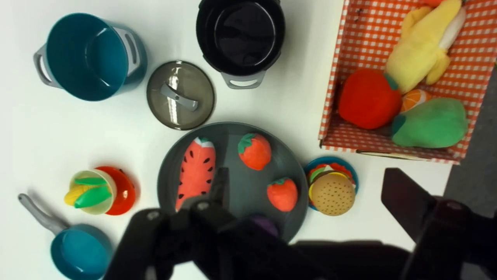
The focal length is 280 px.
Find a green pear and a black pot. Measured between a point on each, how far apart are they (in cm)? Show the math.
Green pear: at (433, 122), depth ≈ 33.1 cm
Black pot: at (244, 35), depth ≈ 42.4 cm
Gap across the image ≈ 26.0 cm
Depth gap = 42.4 − 33.1 = 9.3 cm
Straight-line distance = √(gap across the image² + depth gap²) = √(26.0² + 9.3²) = 27.6 cm
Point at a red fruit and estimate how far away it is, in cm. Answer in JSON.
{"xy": [367, 99], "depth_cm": 36.3}
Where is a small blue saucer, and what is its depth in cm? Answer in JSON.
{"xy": [330, 159], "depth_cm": 46.0}
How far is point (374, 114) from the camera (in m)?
0.364
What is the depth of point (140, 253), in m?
0.089
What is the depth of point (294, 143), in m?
0.467
